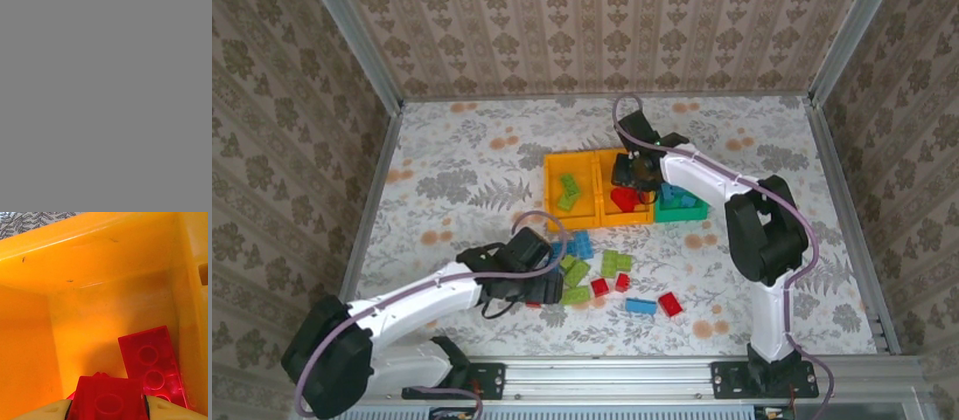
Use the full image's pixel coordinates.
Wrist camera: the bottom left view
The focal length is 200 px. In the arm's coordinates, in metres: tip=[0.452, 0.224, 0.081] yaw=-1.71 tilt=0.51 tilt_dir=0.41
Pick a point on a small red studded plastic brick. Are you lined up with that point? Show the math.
Small red studded plastic brick: at (109, 416)
Going straight down, the gripper lands at: (106, 407)
Offset right in the picture ≈ 0.006 m
Offset up in the picture ≈ 0.003 m
Picture right, in the arm's axes = (cos(yaw), sin(yaw)) = (cos(-1.71), sin(-1.71)) = (-0.139, -0.990)
Picture up, in the arm's axes = (-sin(yaw), cos(yaw)) = (0.990, -0.139)
Move = offset right * picture right + offset up * picture up = 0.006 * (-0.139, -0.990) + 0.003 * (0.990, -0.139) = (0.002, -0.006) m
Target = tip + move = (0.452, 0.224) + (0.002, -0.006) = (0.454, 0.218) m
Length of the move = sqrt(0.002^2 + (-0.006)^2) = 0.006 m
Lined up (within 0.02 m)? 0.006 < 0.02, so yes
